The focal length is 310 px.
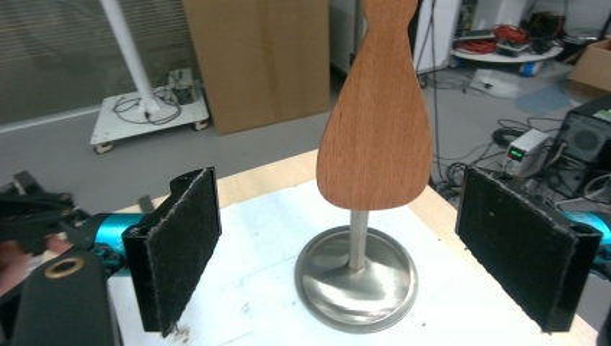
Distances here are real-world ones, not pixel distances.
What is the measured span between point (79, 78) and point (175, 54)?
65.6 cm

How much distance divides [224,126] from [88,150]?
82.4 centimetres

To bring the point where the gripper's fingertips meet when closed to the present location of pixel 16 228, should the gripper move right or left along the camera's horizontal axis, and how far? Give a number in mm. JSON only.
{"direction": "left", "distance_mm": 247}

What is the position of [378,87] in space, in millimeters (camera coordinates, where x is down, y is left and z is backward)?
(-49, -42, -179)

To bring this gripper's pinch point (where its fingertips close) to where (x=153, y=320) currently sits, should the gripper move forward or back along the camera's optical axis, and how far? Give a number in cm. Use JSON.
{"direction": "back", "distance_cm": 4.6}

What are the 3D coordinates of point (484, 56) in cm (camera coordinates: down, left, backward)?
(-84.6, -131.3, -227.5)

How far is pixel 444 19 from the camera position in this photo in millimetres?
2092

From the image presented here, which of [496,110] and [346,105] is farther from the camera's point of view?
[496,110]

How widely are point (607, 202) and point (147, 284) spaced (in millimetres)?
1748

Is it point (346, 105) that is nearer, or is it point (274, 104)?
point (346, 105)

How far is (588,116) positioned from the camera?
3.811 ft

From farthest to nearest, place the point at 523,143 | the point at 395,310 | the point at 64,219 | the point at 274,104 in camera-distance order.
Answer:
the point at 274,104 → the point at 523,143 → the point at 395,310 → the point at 64,219

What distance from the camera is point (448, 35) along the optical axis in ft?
7.16

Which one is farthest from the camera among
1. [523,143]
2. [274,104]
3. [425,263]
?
[274,104]

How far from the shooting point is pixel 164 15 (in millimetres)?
2057

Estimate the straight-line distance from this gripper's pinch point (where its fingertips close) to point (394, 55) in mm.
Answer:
97

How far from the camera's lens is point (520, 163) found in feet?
4.50

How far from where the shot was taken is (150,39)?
2101 mm

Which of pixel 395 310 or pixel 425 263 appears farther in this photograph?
pixel 425 263

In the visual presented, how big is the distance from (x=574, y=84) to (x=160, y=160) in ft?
8.69

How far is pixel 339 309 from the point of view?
1.145 ft

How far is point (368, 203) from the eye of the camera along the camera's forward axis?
0.23 meters

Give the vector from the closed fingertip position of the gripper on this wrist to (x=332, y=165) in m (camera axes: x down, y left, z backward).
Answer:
(-0.012, -0.010, -0.102)

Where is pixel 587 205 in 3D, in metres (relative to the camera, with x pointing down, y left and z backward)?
(0.135, -1.153, -1.272)

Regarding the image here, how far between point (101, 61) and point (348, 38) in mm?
1684

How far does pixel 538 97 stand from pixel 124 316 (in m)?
2.49

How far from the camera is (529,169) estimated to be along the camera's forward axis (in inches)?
55.83
